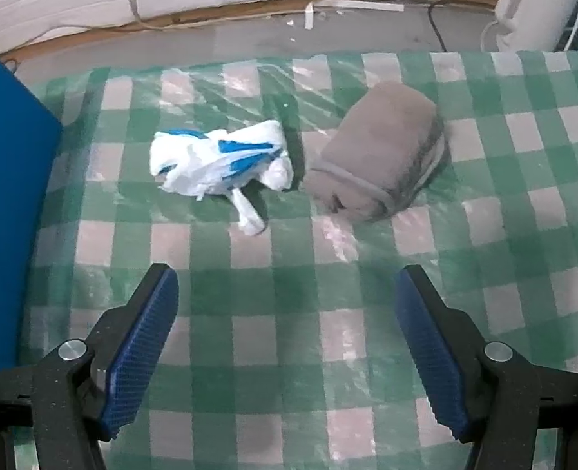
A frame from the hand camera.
Quick one: depth of the surface at (x=498, y=338), in cm?
=> 25.3
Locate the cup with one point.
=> cup not visible
Depth of the crumpled white-and-blue plastic bag from the viewer, in cm?
=> 25.5
